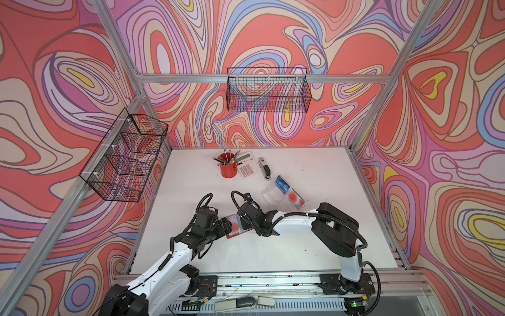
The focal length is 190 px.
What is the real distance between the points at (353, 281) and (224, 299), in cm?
46.0
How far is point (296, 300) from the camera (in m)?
0.72
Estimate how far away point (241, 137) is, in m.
1.23
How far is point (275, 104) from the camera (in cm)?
106.4
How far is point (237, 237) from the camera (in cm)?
86.8
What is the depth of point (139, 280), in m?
0.45
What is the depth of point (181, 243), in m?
0.58
